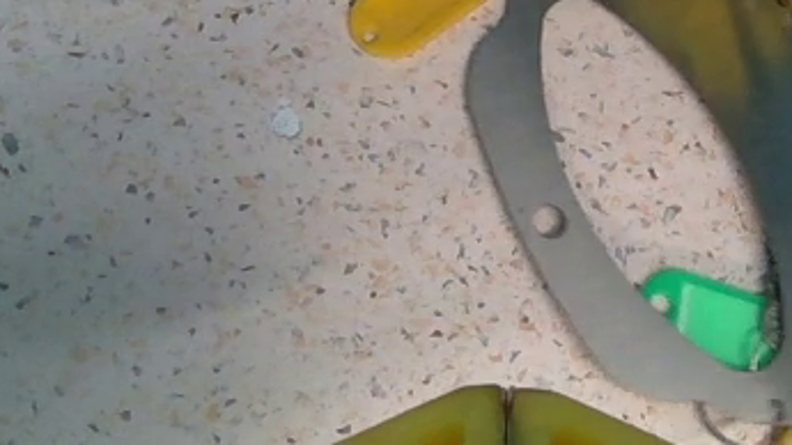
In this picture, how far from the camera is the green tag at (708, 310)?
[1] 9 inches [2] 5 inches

1

